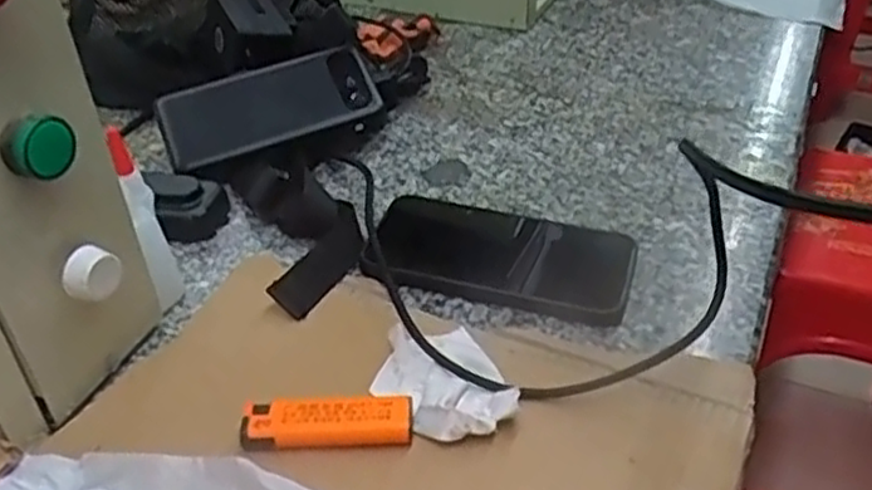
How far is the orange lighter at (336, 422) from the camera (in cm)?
39.5
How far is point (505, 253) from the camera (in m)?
0.52
